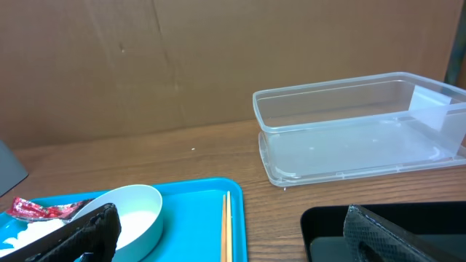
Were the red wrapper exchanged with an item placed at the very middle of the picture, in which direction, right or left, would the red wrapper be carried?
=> right
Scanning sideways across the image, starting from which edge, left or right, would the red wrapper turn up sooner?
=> left
